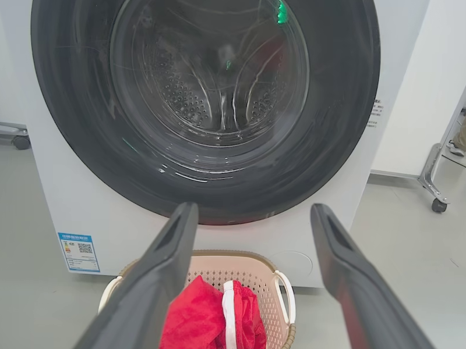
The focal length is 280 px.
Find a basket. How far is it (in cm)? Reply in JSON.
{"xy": [223, 266], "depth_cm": 53.8}
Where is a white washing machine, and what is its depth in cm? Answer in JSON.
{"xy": [200, 75], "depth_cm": 44.2}
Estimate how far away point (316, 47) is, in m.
0.379
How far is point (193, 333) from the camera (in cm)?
41.9
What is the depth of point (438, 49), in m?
0.845
